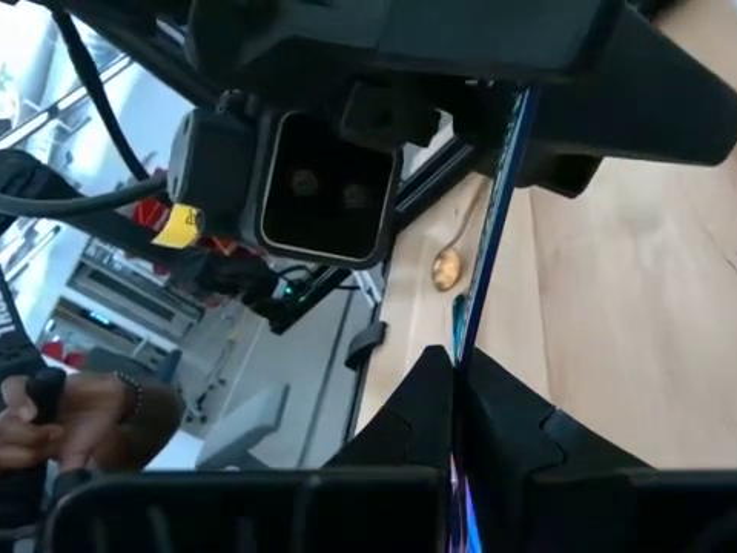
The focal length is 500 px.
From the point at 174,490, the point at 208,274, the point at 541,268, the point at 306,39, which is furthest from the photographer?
the point at 208,274

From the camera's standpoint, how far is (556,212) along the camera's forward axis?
351mm

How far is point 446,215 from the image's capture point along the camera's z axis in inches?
20.03

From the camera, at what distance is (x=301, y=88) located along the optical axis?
0.12 m

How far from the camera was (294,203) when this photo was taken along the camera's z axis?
156 mm

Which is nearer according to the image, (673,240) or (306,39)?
(306,39)

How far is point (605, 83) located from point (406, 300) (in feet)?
1.26

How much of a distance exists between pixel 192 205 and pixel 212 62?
55mm

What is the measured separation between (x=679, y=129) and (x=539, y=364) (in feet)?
0.69

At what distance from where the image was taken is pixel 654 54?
0.09m

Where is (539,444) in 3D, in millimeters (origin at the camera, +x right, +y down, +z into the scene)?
(22, 22, 63)

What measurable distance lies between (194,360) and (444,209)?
11.313ft

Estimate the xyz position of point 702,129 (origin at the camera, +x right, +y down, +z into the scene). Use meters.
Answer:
(0.064, -0.028, 0.090)

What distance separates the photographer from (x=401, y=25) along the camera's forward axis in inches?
3.14

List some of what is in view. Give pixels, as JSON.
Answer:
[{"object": "bowl", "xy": [464, 341]}]

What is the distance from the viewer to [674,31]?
35.0cm

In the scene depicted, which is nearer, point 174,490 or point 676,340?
point 174,490

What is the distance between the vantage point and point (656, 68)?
0.09 meters
